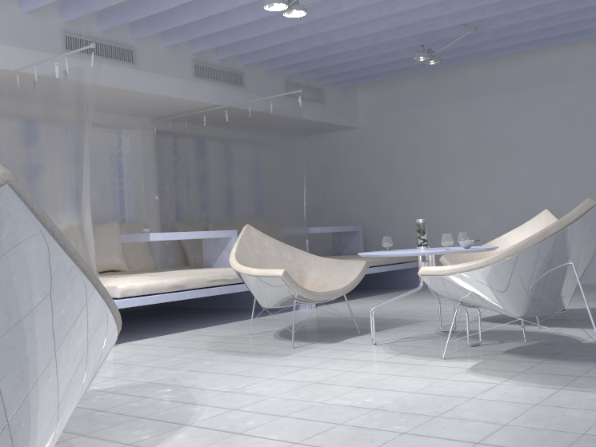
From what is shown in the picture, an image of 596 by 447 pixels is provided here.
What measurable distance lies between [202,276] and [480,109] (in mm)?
4232

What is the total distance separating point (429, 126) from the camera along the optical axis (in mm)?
8433

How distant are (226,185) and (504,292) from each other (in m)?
4.11

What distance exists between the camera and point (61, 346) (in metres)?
0.97

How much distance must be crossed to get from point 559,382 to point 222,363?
1745 millimetres

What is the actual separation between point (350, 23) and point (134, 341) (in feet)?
10.5

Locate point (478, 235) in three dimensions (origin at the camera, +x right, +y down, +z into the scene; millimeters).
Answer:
(2070, 137, 8074)

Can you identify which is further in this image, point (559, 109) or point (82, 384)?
point (559, 109)

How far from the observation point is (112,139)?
746 centimetres

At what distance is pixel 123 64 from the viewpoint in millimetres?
6117

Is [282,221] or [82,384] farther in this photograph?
[282,221]

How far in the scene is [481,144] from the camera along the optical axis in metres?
8.03

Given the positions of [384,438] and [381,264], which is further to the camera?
[381,264]

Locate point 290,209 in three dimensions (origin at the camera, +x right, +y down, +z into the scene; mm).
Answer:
(-72, -125, 6467)

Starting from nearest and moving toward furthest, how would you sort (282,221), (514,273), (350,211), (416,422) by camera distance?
(416,422) < (514,273) < (282,221) < (350,211)

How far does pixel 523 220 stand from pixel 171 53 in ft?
13.6

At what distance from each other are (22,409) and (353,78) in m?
7.91

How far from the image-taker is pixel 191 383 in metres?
3.32

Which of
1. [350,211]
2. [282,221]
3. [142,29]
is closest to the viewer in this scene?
[142,29]

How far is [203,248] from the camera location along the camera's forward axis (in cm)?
700

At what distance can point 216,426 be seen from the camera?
99.4 inches

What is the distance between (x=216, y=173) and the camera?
704 centimetres

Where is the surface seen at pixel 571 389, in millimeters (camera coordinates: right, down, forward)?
(1071, 648, 2763)
